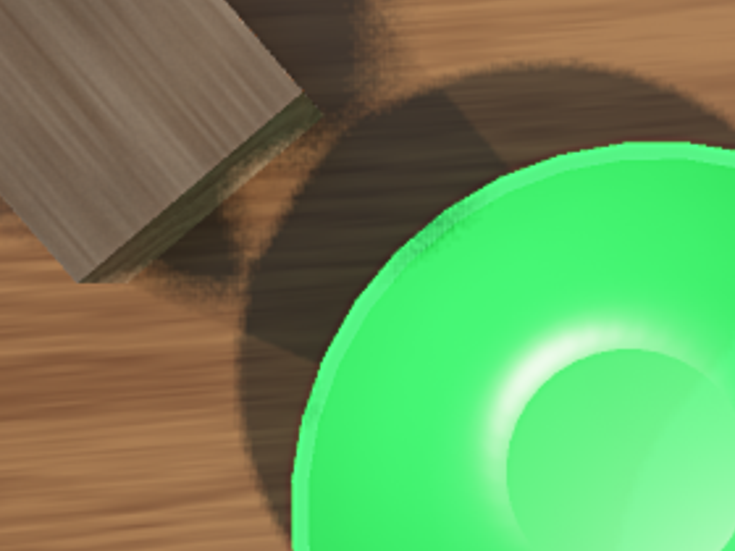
Question: Can you tell how far the block seen at [85, 64] is from the camera? Use centimeters. Leave out the unit.
Answer: 24

Question: Can you tell how far the bowl seen at [665, 486] is from the camera? Use centimeters. Leave out the unit.
Answer: 25

Question: Can you tell how far the surface at [200, 541] is from the camera? Use centimeters. Leave out the unit.
Answer: 27

Question: Can you tell how far the surface at [153, 45] is from the camera? Use centimeters. Leave out the unit.
Answer: 24

Question: Can you tell how far the surface at [311, 80] is from the camera? Use centimeters. Leave out the unit.
Answer: 27

